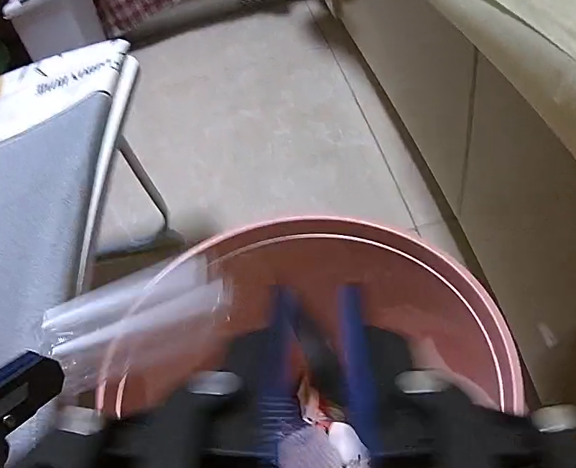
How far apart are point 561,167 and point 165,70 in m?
1.039

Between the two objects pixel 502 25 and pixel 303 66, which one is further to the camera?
pixel 303 66

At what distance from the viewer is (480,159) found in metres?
0.377

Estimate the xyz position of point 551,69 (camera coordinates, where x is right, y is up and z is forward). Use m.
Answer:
(0.094, 0.057, 0.130)

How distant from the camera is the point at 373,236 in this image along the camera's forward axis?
293 millimetres

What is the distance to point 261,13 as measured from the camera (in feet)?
3.890

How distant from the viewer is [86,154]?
33.2 cm

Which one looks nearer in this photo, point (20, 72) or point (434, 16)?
point (434, 16)

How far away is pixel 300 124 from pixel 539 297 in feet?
1.961

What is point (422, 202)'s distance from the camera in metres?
0.649

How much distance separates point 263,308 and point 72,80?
13.14 inches

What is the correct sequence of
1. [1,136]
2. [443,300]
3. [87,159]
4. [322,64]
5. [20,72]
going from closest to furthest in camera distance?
[443,300]
[87,159]
[1,136]
[20,72]
[322,64]

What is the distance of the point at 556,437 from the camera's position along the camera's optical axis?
61 millimetres

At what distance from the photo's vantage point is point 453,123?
41.6 centimetres

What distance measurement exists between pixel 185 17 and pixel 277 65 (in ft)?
1.392

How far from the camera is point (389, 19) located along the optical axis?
20.80 inches

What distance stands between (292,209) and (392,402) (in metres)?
0.621

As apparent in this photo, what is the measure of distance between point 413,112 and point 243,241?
1.162 ft

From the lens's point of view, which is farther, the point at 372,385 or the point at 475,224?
the point at 475,224

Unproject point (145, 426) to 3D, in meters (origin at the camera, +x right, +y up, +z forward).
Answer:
(-0.027, -0.036, 0.074)

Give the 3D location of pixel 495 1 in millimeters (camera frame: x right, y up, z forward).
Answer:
(89, 99, 156)

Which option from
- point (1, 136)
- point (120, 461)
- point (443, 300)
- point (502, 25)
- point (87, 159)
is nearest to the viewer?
point (120, 461)

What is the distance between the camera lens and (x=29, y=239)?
28.6cm
